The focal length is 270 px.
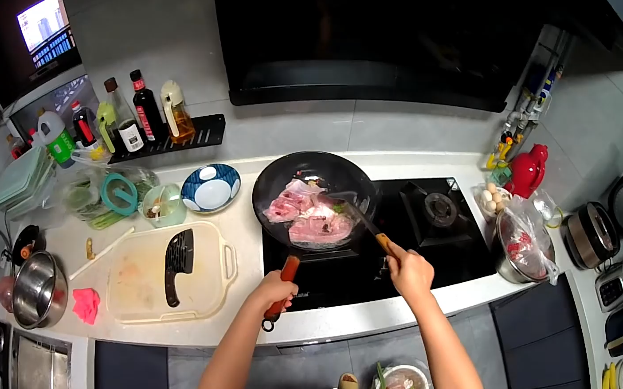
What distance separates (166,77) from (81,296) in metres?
0.72

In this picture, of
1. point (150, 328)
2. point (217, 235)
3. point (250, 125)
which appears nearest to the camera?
point (150, 328)

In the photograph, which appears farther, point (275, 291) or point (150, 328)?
point (150, 328)

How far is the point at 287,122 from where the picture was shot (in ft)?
2.92

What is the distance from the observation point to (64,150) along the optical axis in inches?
29.31

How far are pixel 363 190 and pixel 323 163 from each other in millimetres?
132

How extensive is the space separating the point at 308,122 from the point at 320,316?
610 millimetres

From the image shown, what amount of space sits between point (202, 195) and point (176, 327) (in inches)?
16.69

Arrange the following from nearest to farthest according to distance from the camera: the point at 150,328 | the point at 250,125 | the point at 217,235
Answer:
the point at 150,328
the point at 217,235
the point at 250,125

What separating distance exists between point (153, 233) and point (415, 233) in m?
0.85

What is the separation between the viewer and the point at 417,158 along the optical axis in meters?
1.01

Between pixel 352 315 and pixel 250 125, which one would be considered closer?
pixel 352 315

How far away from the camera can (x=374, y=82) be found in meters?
0.86

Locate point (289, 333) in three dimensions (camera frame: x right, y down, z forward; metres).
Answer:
(-0.057, 0.361, 0.643)

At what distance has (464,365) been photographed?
31.6cm

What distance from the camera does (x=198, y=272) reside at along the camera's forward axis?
70.6cm

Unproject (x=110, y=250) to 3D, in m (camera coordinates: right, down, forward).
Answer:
(-0.679, 0.171, 0.726)

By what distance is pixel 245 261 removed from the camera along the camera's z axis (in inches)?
29.68

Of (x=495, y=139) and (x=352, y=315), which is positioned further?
(x=495, y=139)

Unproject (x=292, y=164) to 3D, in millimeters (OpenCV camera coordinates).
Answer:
(-50, -80, 734)

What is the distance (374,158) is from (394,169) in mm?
81

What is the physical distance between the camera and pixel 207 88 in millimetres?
692

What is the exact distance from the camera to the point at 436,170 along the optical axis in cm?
100.0
